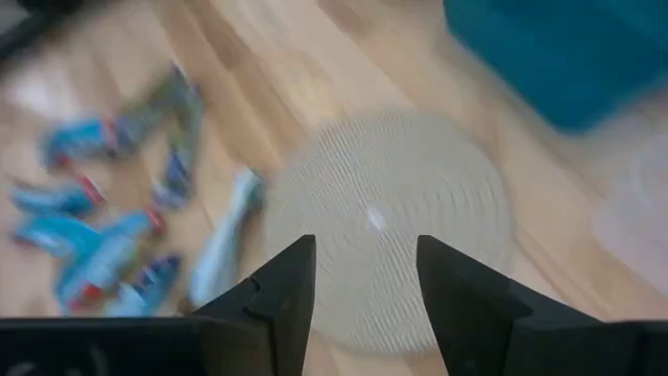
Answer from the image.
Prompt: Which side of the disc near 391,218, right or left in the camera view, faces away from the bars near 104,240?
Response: Right

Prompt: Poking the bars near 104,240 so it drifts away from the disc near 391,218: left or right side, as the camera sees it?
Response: Right

